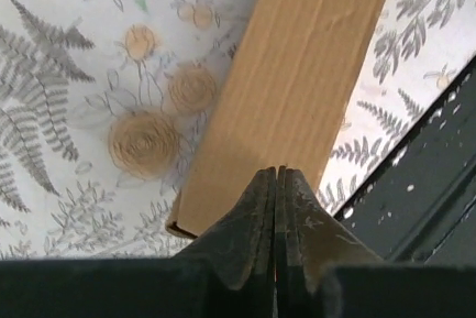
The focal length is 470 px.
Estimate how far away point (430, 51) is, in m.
0.302
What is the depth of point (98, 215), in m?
0.268
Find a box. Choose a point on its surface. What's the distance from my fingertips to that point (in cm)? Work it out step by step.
Where the fingertips would meet: at (282, 179), depth ~ 14.9 cm
Box: at (278, 113), depth ~ 18.7 cm
Ahead = object depth - fingertip depth = 18.7 - 14.9 = 3.8 cm
Right of the fingertips ~ -0.2 cm
Down from the fingertips ~ -2.1 cm
Distance = sqrt(ahead**2 + right**2 + down**2) = sqrt(3.8**2 + (-0.2)**2 + (-2.1)**2) = 4.3 cm
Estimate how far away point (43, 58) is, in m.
0.260
